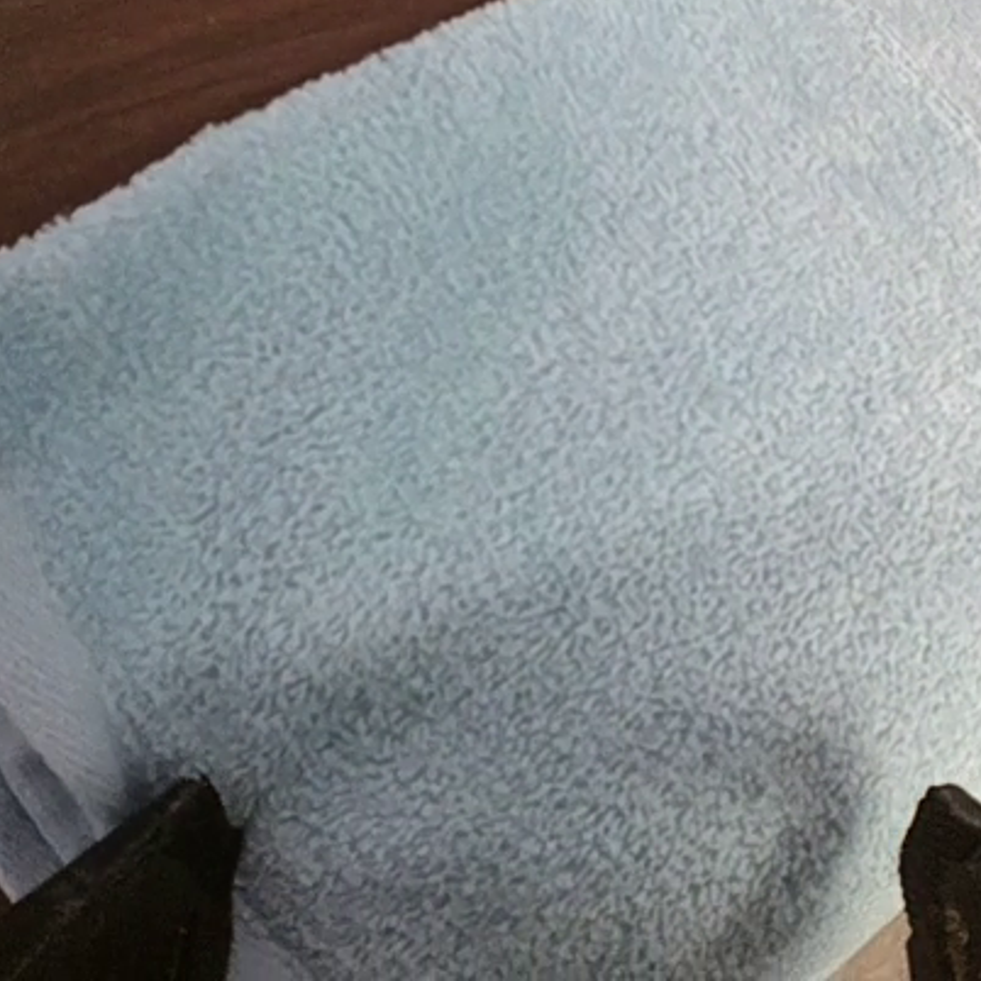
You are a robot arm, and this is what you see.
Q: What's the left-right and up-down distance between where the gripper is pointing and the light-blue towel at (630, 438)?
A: 0.3in right; 1.5in up
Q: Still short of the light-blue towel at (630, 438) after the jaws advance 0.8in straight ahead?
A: Yep
